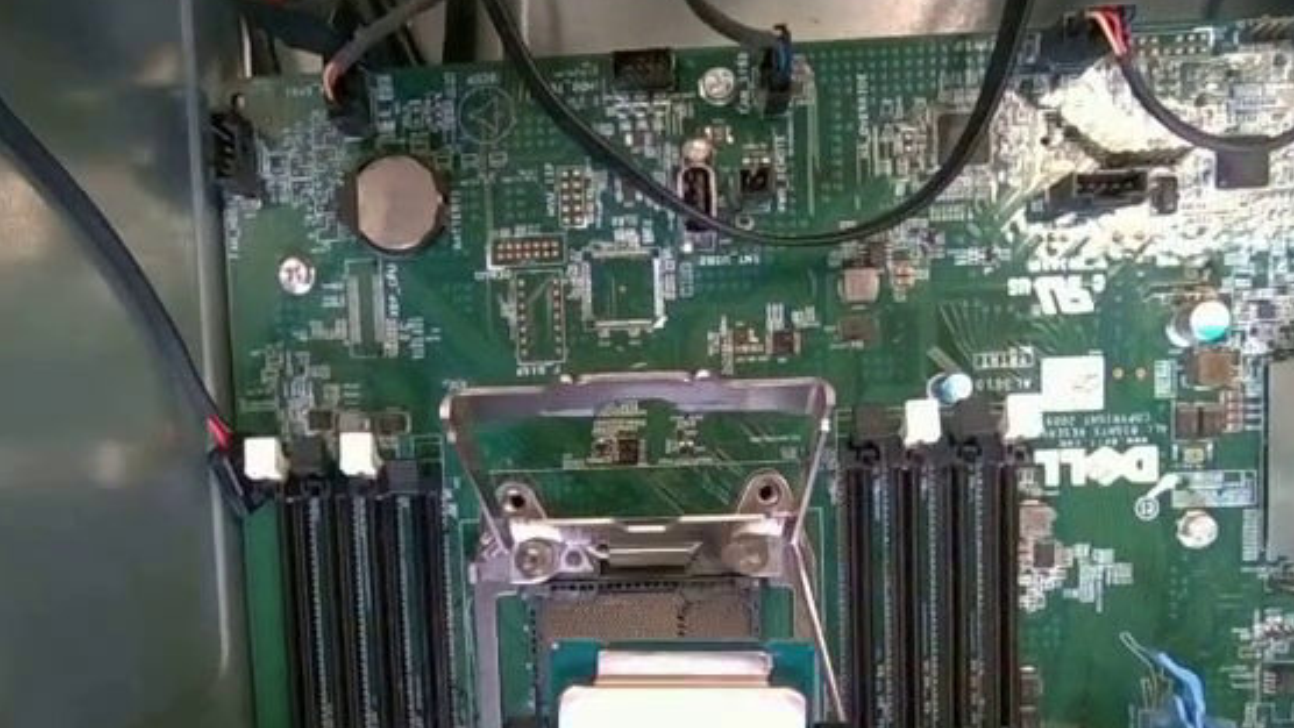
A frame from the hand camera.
is the socket down or up from the round coin battery in the frame Down
With the wrist camera held in place, toward which side should the round coin battery be moved to centre it horizontally in the image? Right
In the camera view, which way is the green motherboard near (613, 280) from the round coin battery: left or right? Right
As the frame is displayed, does the socket sit down or up from the green motherboard near (613, 280)? Down
